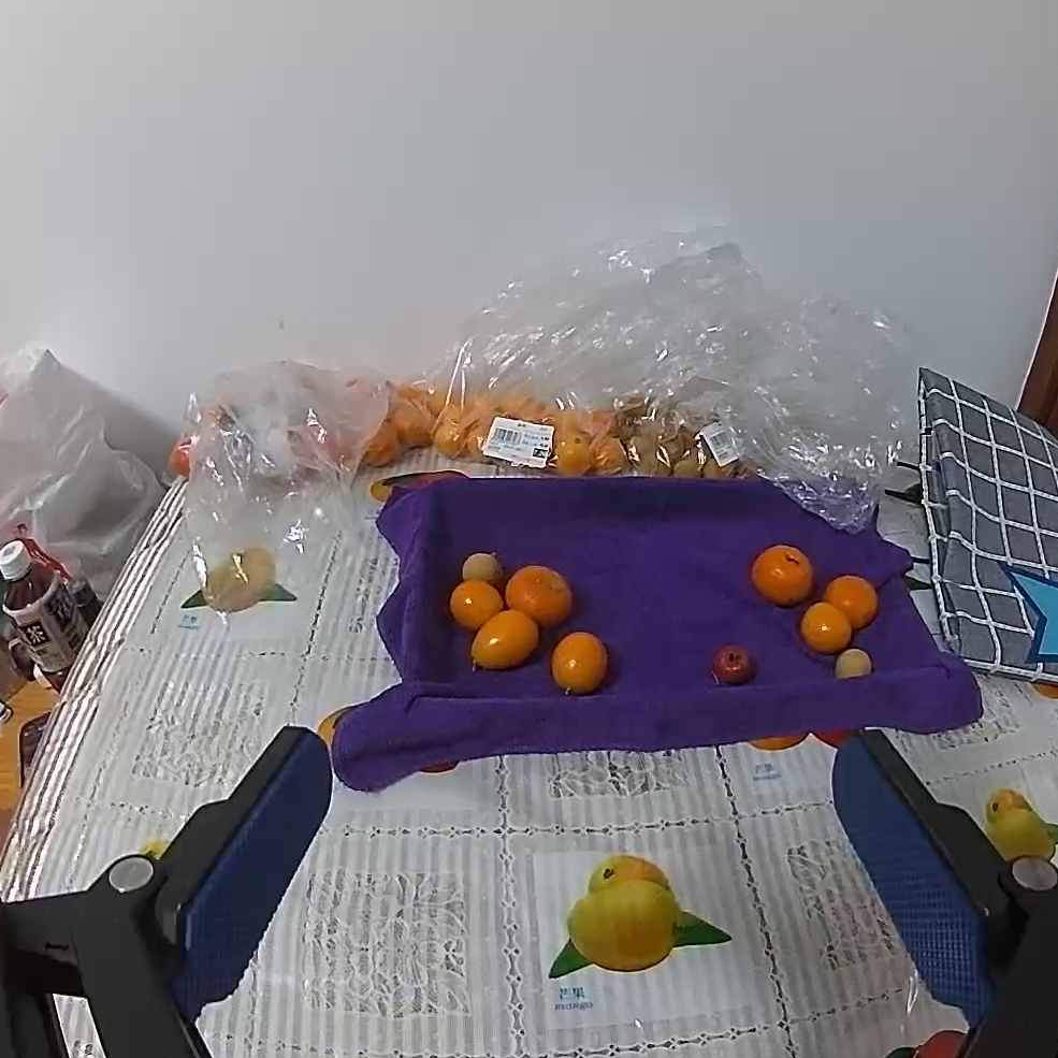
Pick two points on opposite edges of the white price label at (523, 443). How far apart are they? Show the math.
Physical size ~ 5.7 cm
Opposite edges: (487, 437), (550, 448)
Size in pixels = sqrt((550 - 487)**2 + (448 - 437)**2) = 64 px
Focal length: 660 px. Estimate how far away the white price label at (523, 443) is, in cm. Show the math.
Depth = focal length * physical size / size in pixels = 660 * 5.7 / 64 = 58.8 cm
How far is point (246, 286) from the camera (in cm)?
54.8
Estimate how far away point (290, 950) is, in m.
0.250
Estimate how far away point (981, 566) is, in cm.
47.9
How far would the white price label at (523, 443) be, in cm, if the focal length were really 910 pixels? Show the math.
Depth = focal length * physical size / size in pixels = 910 * 5.7 / 64 = 81.0 cm
